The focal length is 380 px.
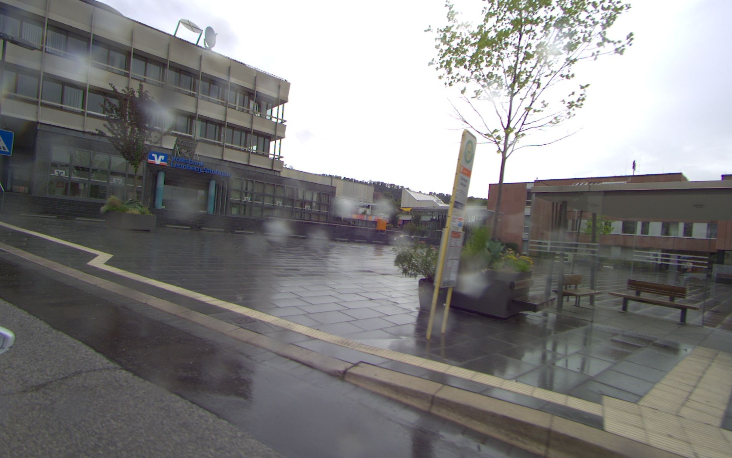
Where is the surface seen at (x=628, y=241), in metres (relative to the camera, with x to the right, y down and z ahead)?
(32.99, 0.27, 47.56)

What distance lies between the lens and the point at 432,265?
25.0 ft

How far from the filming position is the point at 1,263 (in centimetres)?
770

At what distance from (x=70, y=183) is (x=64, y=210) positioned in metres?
6.63

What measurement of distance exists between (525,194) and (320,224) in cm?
3260

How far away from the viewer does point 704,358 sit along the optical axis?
588 centimetres

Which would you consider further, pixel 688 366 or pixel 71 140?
pixel 71 140

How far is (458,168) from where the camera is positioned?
5.40 metres

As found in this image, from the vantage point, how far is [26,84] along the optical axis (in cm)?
2836

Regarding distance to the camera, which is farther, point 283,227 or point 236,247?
point 283,227

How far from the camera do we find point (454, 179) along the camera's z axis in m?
5.35

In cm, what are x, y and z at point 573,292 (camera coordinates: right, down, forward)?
(497, 123, 908)

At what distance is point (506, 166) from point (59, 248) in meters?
11.8

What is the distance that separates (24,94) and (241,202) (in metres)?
17.9

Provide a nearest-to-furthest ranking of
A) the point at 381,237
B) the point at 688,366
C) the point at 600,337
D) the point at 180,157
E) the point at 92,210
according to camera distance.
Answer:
the point at 688,366, the point at 600,337, the point at 92,210, the point at 180,157, the point at 381,237

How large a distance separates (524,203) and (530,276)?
46792 millimetres

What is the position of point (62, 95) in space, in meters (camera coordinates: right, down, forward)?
(-21.90, -9.88, 26.98)

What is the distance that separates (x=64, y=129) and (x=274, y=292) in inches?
1103

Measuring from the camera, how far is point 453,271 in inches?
224

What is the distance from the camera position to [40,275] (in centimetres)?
711

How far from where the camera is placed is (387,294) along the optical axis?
28.5ft

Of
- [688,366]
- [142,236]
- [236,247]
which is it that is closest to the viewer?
[688,366]

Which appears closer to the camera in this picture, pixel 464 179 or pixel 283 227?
pixel 464 179
